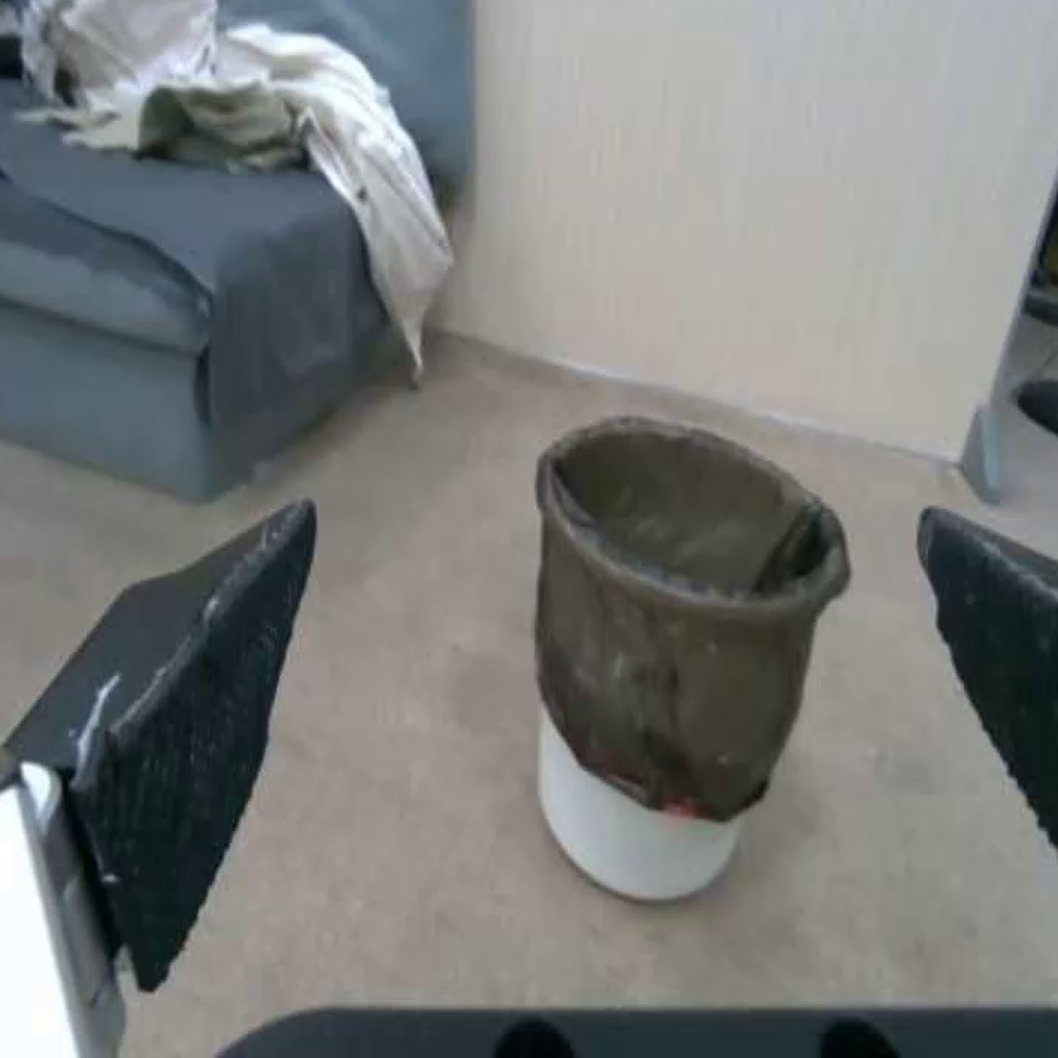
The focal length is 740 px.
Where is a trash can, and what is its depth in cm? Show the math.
Position in the image: (679, 648)
Edges: (537, 657), (807, 660)
Size in pixels = √((807 - 537)² + (660 - 657)²) = 270 px
True size ≈ 20.9 cm
Distance = focal length × true size / size in pixels = 740 × 20.9 / 270 = 57.3 cm
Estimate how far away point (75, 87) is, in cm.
128.3
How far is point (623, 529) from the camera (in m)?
0.71
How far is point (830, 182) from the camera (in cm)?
138.4
